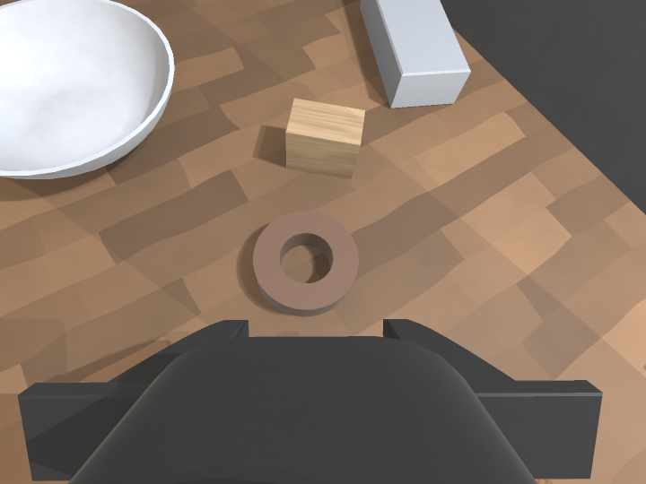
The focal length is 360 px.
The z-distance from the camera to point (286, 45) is 12.2in.
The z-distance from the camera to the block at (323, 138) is 8.9in.
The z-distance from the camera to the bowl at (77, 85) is 10.6in.
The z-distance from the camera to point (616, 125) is 19.7in.
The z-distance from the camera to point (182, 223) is 9.3in.
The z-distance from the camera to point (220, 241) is 9.2in.
